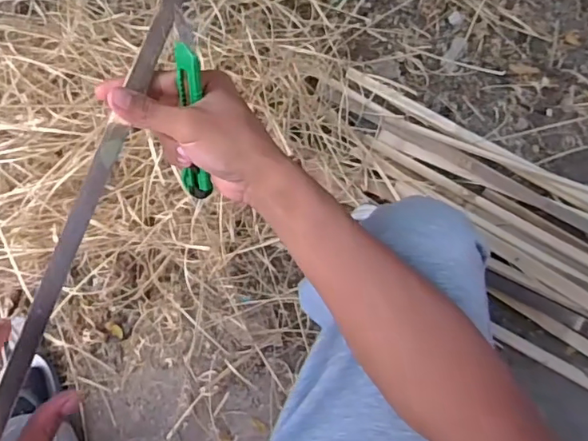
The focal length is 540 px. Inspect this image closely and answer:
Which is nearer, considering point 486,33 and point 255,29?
point 255,29

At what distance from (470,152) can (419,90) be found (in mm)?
156

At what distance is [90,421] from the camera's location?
2.875 feet

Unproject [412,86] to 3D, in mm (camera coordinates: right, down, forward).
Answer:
(226, -261, 1016)

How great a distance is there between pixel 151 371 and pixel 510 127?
76.6cm

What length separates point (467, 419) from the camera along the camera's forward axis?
1.217 feet

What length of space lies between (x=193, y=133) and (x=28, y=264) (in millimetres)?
609

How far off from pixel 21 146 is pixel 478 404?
0.693 m

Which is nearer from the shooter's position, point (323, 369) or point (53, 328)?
point (323, 369)

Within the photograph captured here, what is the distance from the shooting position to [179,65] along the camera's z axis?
0.370 m

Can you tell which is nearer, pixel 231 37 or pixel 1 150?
pixel 1 150

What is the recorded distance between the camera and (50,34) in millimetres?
850

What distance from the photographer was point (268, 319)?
2.932ft

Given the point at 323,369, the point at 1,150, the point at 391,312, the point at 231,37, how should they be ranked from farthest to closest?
the point at 231,37, the point at 1,150, the point at 323,369, the point at 391,312

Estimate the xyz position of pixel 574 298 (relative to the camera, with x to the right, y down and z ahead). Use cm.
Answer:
(44.6, 11.9, 88.7)

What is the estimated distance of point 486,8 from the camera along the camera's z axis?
105.1 centimetres

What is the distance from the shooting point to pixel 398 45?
1.023 meters

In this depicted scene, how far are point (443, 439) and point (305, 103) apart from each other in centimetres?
66.0

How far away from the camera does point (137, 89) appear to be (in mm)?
373

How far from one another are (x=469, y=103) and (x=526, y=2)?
0.876ft

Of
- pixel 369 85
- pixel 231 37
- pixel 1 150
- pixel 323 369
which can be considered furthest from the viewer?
pixel 369 85

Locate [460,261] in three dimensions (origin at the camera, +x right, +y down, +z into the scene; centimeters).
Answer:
(13.5, 3.1, 44.6)

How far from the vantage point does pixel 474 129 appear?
0.995 m
